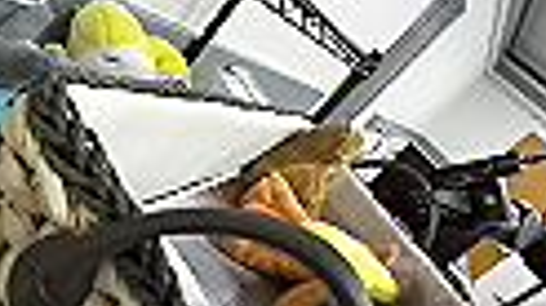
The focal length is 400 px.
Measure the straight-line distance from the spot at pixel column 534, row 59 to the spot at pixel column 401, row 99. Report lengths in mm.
Around 2090 millimeters
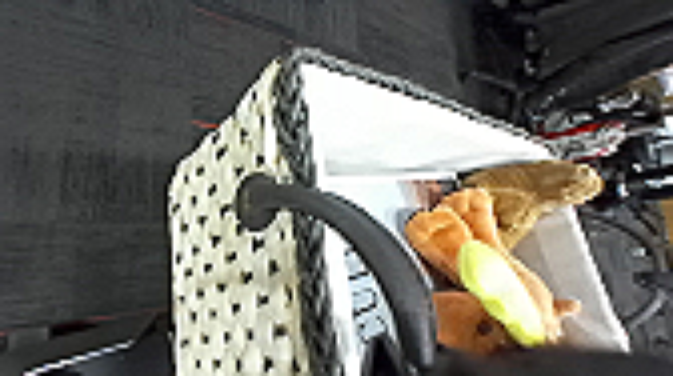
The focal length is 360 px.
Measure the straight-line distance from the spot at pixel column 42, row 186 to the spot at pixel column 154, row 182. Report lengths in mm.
Around 202 millimeters
